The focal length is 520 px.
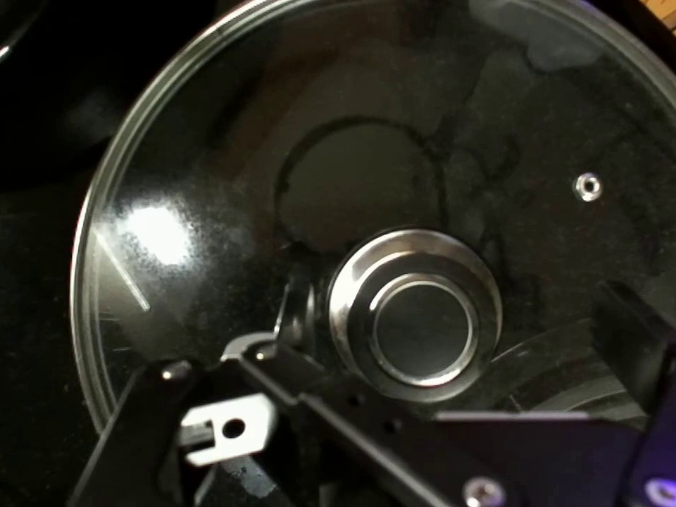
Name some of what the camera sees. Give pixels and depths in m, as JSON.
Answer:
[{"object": "knob", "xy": [423, 330], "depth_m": 0.165}]

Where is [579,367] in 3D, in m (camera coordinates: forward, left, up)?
(0.220, -0.105, -0.050)

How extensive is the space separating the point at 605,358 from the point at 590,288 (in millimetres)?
80

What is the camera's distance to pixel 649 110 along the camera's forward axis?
0.206m

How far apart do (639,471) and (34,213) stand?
230 mm

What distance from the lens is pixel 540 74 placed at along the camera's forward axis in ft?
0.692

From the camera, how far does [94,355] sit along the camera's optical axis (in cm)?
21.2

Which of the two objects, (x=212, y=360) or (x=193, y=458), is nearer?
(x=193, y=458)

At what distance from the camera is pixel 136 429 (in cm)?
9.1

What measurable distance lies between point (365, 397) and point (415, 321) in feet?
0.248

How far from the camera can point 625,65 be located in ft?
0.669

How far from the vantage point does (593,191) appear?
0.715 ft

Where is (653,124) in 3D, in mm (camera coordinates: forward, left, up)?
(207, -130, 53)

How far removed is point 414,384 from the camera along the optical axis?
16.7 cm

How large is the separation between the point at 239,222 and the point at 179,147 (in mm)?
38

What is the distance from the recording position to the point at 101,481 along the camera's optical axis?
81mm

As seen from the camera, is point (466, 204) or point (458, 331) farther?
point (466, 204)

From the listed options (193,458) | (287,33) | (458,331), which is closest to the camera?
(193,458)
